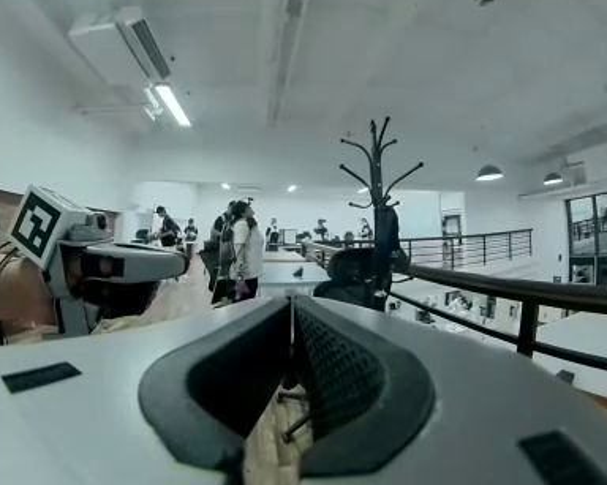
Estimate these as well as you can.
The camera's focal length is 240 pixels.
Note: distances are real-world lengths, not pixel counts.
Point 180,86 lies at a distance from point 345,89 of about 272.6cm.
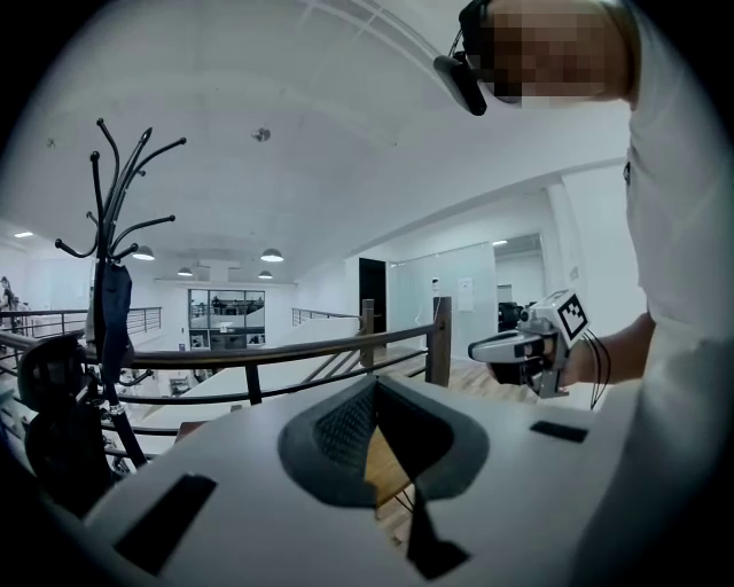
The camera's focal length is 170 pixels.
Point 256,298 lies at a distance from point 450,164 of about 737.8cm.
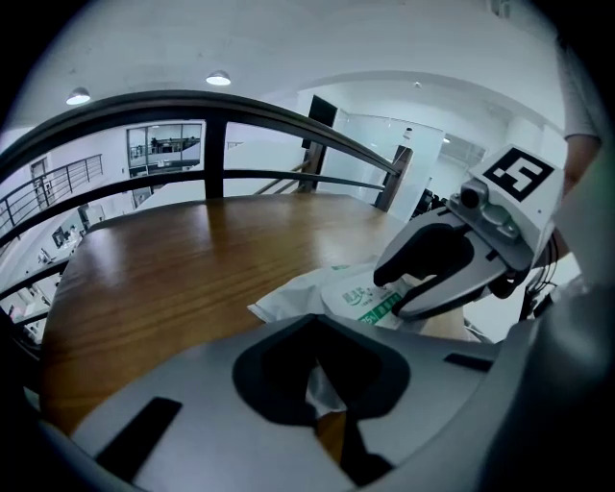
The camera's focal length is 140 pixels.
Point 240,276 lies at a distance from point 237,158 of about 195.7cm.
